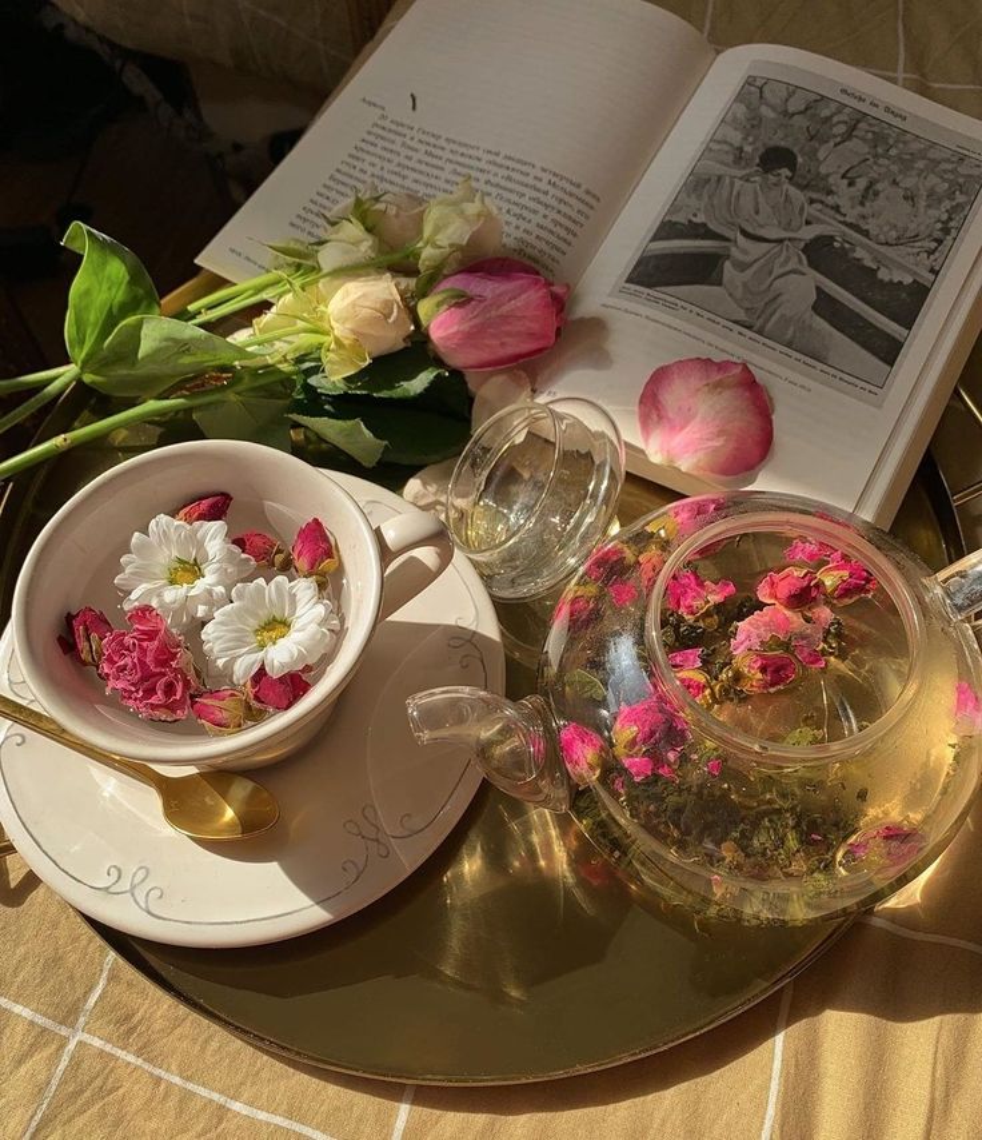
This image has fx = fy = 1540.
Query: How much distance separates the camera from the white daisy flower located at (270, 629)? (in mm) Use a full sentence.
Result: The white daisy flower located at (270, 629) has a depth from the camera of 416 mm.
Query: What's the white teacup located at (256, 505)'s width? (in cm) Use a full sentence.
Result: Width-wise, the white teacup located at (256, 505) comes in at 12.2 cm.
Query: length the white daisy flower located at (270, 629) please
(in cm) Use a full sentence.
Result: The actual length of the white daisy flower located at (270, 629) is close to 3.6 cm.
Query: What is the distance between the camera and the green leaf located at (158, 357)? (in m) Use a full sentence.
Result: The green leaf located at (158, 357) has a depth from the camera of 0.473 m.
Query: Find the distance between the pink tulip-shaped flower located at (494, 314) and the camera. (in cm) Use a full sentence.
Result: The pink tulip-shaped flower located at (494, 314) appears at a camera distance of 49.6 cm.
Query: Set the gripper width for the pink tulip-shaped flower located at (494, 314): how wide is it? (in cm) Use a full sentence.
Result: From the image, the width of the pink tulip-shaped flower located at (494, 314) is estimated at 3.5 cm.
